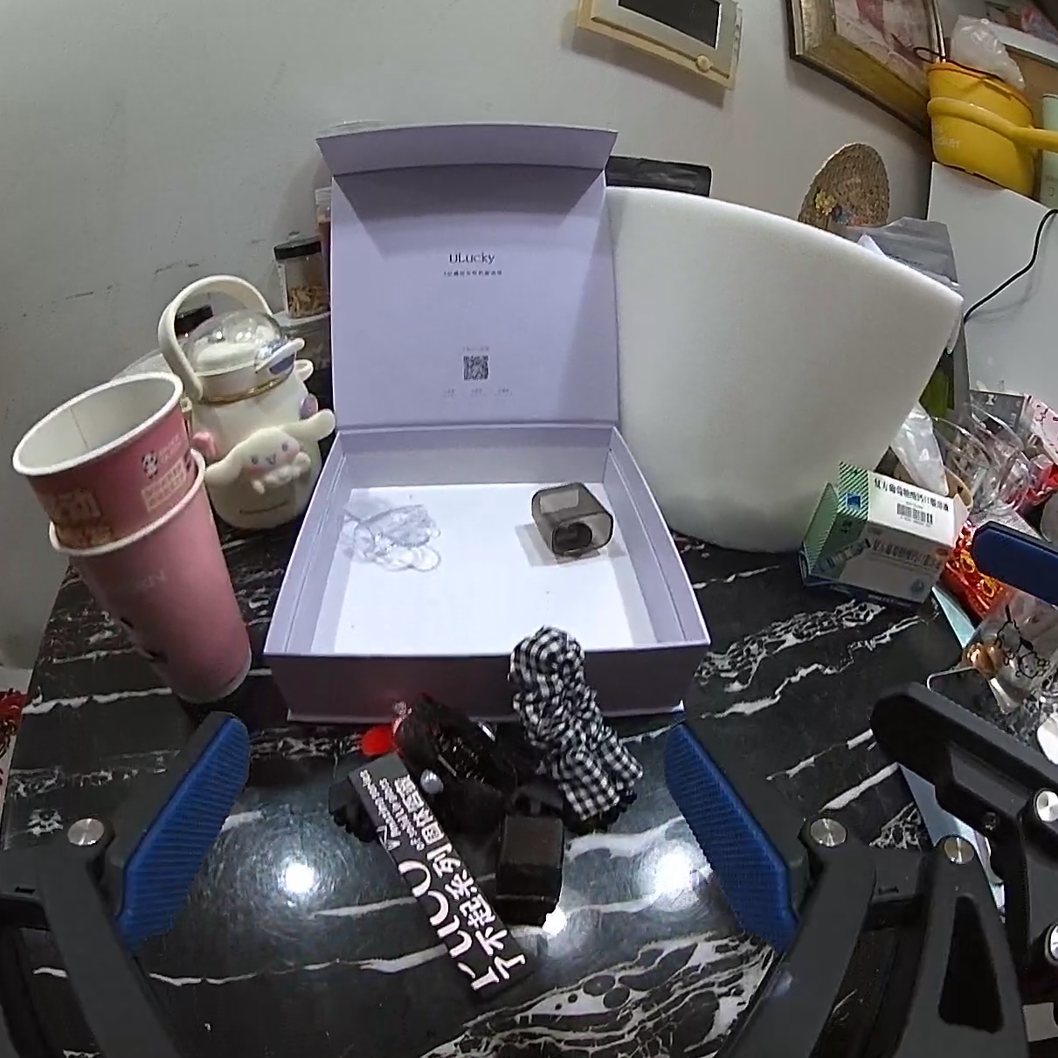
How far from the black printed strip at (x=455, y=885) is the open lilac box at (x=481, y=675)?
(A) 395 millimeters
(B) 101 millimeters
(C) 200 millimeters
(B)
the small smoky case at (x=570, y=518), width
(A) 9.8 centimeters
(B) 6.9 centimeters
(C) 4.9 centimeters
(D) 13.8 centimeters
(C)
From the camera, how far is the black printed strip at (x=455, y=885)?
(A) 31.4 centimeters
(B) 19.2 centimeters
(B)
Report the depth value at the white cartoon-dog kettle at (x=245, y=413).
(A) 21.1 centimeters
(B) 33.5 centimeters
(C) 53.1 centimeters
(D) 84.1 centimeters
(B)
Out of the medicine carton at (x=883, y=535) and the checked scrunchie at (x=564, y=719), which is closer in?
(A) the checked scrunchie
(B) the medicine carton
(A)
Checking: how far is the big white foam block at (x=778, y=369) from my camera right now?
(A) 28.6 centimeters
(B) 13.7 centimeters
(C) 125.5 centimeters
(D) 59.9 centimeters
(A)
